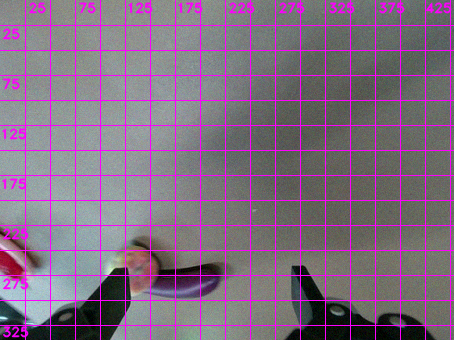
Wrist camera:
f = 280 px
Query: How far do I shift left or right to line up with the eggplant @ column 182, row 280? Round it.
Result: 6 centimetres left.
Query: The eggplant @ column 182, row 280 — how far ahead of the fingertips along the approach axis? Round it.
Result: 24 centimetres.
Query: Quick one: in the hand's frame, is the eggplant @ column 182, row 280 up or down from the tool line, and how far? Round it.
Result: 14 centimetres down.
